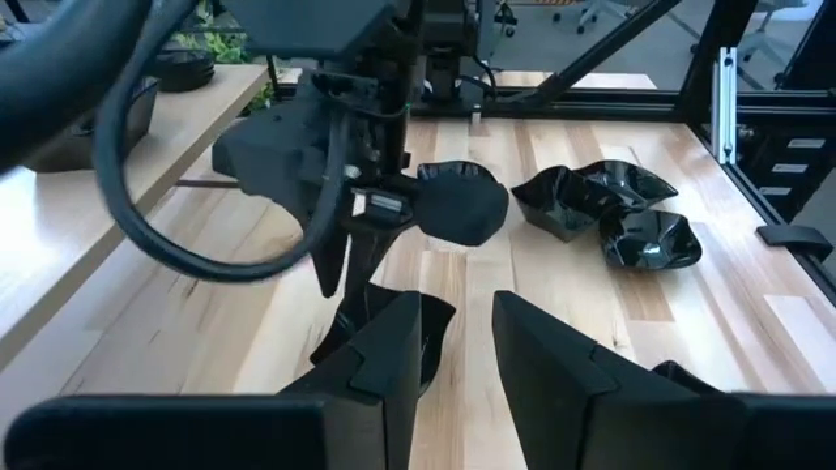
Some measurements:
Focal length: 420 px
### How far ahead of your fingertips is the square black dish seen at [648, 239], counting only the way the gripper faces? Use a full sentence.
The axial distance from the jaws to the square black dish seen at [648, 239] is 10.9 inches.

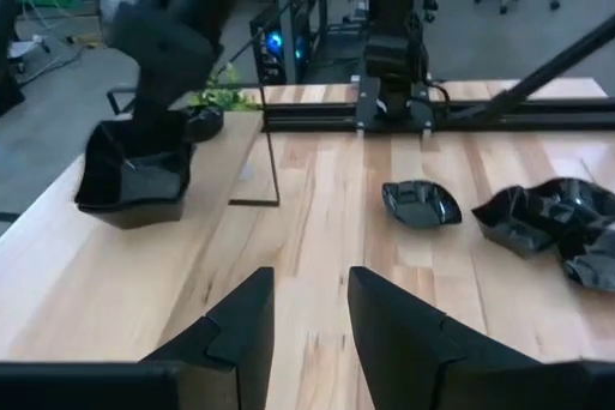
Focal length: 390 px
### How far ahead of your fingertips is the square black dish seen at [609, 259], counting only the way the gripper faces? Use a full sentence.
The axial distance from the jaws to the square black dish seen at [609, 259] is 10.3 inches.

